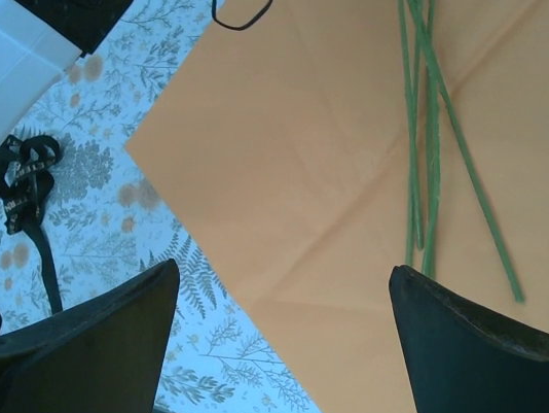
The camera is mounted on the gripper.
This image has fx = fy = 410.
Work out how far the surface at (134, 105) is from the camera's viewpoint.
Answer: Looks like 54.0 cm.
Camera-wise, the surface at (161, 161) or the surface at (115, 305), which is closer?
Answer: It's the surface at (115, 305).
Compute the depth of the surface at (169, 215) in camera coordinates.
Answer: 49.0 cm.
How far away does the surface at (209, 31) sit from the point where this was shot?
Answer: Around 49.0 cm.
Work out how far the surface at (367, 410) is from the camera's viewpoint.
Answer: The surface at (367, 410) sits about 35.1 cm away.
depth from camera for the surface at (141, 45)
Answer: Roughly 54.5 cm.
